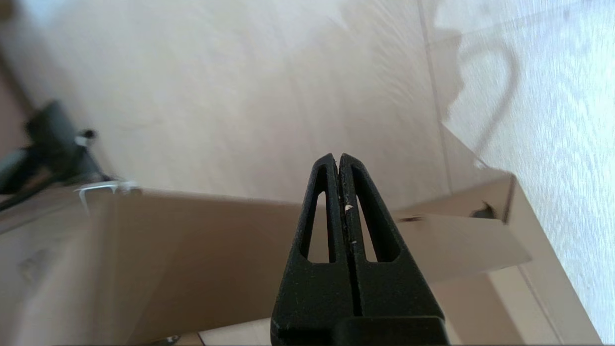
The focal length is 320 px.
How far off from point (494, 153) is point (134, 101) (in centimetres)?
74.1

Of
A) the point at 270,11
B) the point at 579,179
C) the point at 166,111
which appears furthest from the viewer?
the point at 166,111

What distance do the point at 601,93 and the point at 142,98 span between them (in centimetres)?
78.4

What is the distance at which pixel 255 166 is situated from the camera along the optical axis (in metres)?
0.604

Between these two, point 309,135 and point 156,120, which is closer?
point 309,135

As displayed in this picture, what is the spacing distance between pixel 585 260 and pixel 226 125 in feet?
1.848

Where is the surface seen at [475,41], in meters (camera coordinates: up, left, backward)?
(0.144, -0.183, -0.347)

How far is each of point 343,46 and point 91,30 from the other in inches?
25.39

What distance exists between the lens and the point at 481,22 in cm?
33.7

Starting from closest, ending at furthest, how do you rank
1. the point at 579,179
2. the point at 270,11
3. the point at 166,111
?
the point at 579,179, the point at 270,11, the point at 166,111

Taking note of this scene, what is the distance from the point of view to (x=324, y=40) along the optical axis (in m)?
0.438

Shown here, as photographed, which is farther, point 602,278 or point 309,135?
point 309,135

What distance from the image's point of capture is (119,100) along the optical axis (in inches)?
30.75

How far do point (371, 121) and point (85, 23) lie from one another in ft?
2.362

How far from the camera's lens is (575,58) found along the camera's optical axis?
305 mm

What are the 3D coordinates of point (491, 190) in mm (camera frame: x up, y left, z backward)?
(-22, -226, -389)

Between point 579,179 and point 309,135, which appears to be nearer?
point 579,179

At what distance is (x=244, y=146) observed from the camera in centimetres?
60.1

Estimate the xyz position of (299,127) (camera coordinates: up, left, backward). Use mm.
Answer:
(74, 14, -519)

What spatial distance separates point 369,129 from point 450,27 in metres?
0.158

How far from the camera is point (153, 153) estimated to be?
781mm

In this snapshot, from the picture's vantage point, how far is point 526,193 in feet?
1.211

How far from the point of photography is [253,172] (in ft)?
2.016
